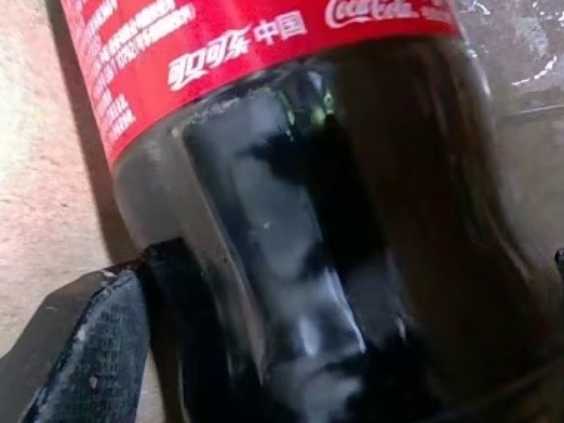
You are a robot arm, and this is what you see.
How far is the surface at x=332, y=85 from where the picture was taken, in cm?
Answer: 7.7
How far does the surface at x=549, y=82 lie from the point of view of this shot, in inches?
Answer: 4.9
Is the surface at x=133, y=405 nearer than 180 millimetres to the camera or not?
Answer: yep
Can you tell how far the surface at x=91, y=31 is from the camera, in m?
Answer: 0.089
